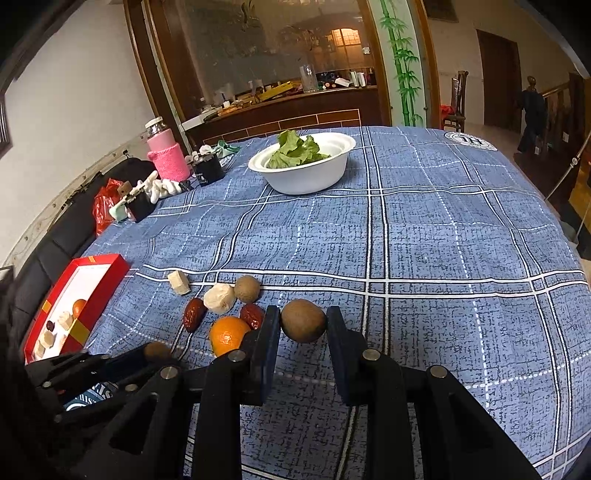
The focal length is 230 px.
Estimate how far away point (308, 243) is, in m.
0.221
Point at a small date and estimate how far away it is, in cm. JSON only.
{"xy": [195, 310], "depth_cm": 17.7}
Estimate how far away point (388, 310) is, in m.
0.152
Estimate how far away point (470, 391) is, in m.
0.090
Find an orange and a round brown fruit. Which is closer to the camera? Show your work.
Orange: at (226, 332), depth ≈ 13.4 cm
Round brown fruit: at (302, 319), depth ≈ 10.9 cm
Comparison: 10.9 < 13.4
Answer: round brown fruit
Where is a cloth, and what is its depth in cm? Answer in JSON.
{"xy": [431, 222], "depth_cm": 20.3}
